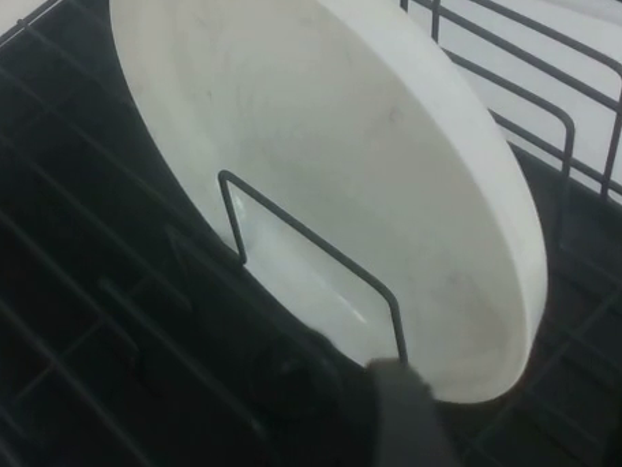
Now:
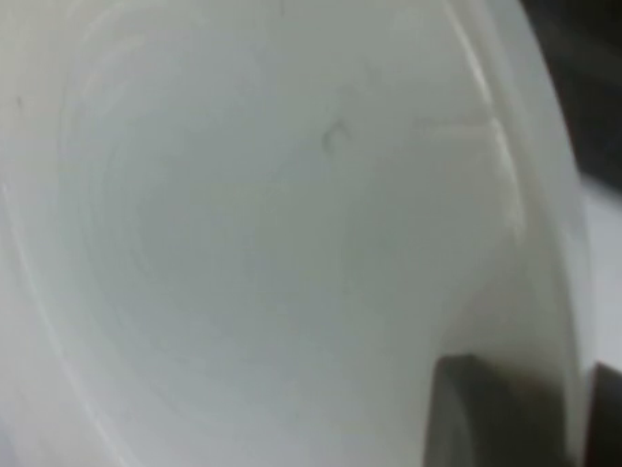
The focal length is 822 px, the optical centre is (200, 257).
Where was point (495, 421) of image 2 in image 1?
on the gripper
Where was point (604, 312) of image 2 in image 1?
out of view
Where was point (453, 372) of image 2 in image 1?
on the gripper
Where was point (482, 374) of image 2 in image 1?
on the gripper
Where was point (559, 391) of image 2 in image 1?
on the gripper
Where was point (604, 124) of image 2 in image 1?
out of view
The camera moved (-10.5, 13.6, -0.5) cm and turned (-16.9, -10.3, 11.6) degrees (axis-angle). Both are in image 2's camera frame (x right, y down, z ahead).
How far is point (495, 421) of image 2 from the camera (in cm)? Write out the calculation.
Match in image 1: it moves with the camera, so can't triangulate
Depth by eye ≈ 9.4 cm
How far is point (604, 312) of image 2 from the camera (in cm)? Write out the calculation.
Match in image 1: out of view, so can't triangulate
Depth by eye ≈ 33.9 cm
